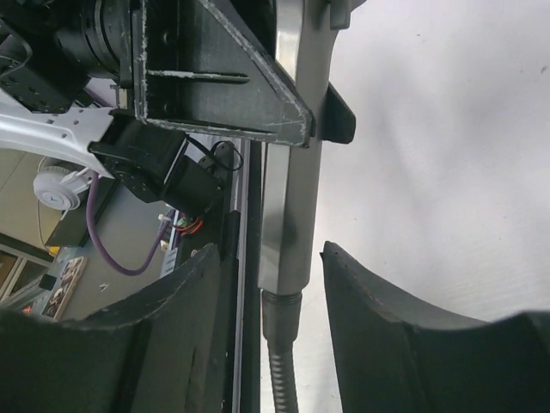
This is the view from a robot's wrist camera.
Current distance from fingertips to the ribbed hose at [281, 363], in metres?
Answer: Around 0.064 metres, I'd say.
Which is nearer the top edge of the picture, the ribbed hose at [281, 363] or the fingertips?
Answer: The fingertips are nearer the top of the picture than the ribbed hose at [281, 363].
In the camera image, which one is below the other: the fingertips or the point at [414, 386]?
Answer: In the camera image, the point at [414, 386] is below the fingertips.
